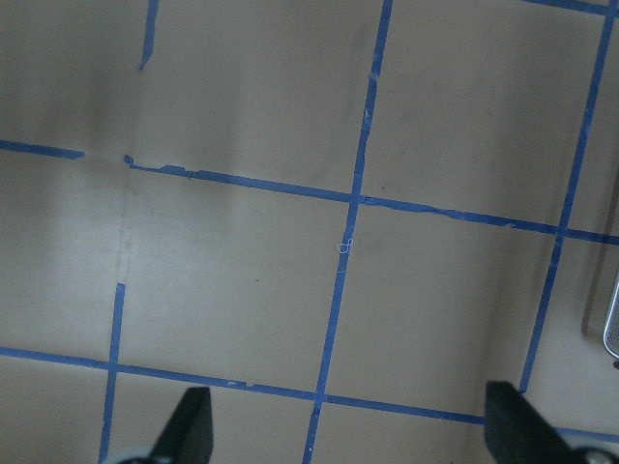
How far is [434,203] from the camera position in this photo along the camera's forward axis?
1.649 ft

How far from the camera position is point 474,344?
527 mm

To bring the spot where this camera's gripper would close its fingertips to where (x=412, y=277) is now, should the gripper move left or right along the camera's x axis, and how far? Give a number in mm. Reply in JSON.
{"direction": "right", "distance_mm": 104}

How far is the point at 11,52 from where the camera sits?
476mm

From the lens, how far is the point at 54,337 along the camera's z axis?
1.715 feet

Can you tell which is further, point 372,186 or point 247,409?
point 247,409

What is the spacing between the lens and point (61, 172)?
0.495 meters

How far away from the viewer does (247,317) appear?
52.1 cm

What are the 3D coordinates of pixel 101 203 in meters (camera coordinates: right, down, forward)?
(-0.234, -0.032, 0.500)

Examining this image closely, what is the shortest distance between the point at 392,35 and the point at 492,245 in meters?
0.256

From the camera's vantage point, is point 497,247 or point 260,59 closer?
point 260,59

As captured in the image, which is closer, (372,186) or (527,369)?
(372,186)

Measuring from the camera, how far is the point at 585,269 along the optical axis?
514mm

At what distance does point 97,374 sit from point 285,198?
0.305 meters

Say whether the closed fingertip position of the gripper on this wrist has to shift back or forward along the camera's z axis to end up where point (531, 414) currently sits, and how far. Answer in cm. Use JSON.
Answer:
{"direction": "back", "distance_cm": 3.8}

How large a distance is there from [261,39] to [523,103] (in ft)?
0.953

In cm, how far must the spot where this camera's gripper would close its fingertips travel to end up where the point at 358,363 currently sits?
38.5

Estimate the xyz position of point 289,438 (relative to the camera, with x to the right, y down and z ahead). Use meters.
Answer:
(-0.026, 0.249, 0.543)

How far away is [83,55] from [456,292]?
1.591 ft

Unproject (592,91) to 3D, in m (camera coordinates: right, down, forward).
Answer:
(0.305, -0.153, 0.485)

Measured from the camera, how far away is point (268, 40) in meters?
0.476

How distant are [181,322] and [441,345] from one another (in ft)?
0.998

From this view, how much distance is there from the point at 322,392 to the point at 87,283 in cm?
30.0

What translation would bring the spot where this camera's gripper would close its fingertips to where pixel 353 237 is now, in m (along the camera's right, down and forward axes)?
(0.036, -0.052, 0.348)

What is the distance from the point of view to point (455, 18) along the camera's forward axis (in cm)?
47.4
